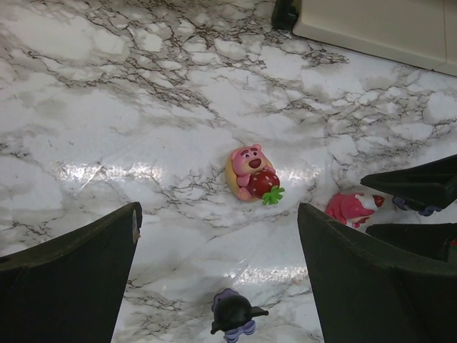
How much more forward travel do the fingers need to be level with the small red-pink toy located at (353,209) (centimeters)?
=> 8.4 centimeters
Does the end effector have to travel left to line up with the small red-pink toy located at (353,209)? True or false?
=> false
